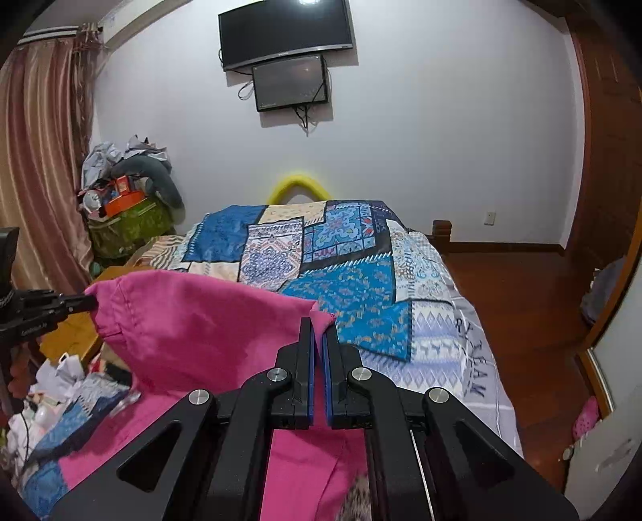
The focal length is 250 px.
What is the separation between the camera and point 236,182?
1.499m

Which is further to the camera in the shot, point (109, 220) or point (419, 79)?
point (109, 220)

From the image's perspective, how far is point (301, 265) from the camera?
2.085ft

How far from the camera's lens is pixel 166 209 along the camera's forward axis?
5.222ft

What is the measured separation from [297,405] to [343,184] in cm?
146.6

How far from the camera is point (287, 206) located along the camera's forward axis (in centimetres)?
80.5

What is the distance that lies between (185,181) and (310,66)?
1135 millimetres

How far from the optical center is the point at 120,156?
1.228 metres

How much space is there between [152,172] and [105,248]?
0.676 metres

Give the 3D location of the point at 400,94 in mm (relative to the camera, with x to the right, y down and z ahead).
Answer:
(478, -945, 1071)

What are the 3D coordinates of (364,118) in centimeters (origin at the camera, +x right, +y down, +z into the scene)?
(28.5, -81.9, 118.5)

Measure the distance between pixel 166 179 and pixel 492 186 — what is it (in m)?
2.187

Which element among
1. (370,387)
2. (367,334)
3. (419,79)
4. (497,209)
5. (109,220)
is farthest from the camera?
(497,209)

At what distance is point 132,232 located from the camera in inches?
50.05

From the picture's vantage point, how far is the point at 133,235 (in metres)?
1.280

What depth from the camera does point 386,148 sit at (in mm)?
1261

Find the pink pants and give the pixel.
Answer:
(201,321)

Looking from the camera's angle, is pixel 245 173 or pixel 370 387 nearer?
pixel 370 387
